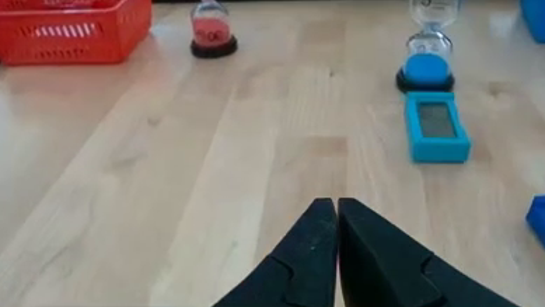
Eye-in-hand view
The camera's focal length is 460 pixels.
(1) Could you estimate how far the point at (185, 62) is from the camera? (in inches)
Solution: 17 in.
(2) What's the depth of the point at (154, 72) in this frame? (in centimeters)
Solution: 42 cm.
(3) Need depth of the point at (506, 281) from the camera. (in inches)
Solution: 8 in.
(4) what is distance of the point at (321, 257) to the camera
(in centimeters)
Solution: 7 cm.
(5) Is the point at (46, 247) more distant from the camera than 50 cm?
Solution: Nope.
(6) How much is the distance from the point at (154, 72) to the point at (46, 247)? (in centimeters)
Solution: 21 cm.
